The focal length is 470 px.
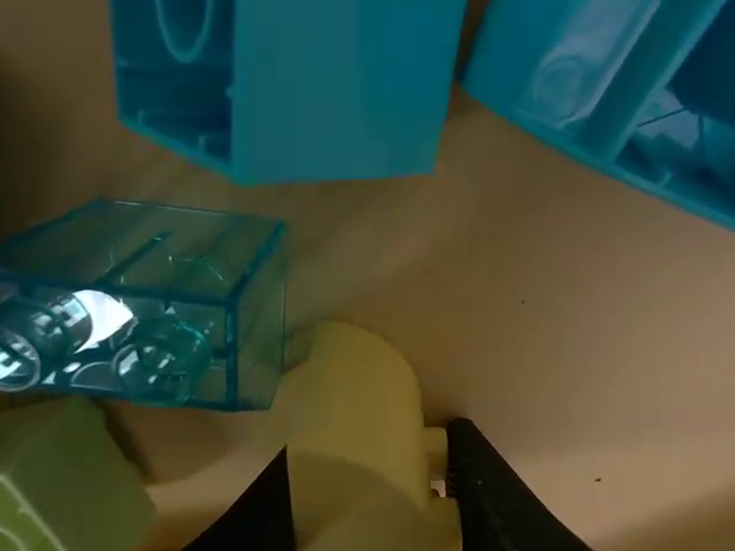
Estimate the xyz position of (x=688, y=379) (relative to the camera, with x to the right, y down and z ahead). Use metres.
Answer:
(0.061, 0.020, 0.086)

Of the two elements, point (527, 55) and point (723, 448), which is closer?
point (527, 55)

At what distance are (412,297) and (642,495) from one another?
0.069m

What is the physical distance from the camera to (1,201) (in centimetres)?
8.0

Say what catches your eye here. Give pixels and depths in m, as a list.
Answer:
- yellow block [355,444]: 0.061 m

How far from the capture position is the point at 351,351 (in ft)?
0.254

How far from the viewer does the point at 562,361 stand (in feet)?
0.282

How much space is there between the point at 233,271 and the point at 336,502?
0.033 meters

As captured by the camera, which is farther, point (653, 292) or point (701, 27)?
point (653, 292)

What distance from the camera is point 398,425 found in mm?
69

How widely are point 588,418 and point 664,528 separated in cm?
3.8

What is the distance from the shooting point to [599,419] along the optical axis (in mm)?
91

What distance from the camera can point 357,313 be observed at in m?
0.084

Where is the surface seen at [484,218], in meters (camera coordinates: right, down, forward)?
(0.019, -0.009, 0.076)

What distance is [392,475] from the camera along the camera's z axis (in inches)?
2.39

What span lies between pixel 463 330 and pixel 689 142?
45 mm

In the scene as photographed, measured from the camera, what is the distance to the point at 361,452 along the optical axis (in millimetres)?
61

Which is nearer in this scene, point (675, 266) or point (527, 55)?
point (527, 55)
